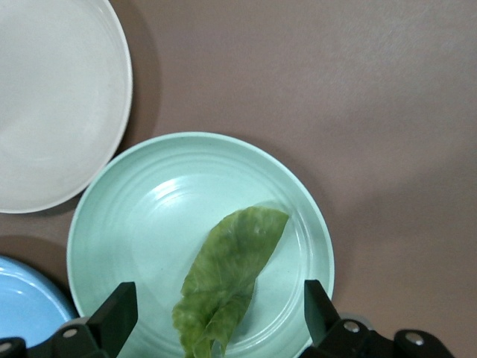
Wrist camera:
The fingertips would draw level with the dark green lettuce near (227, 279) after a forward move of 3.9 cm.
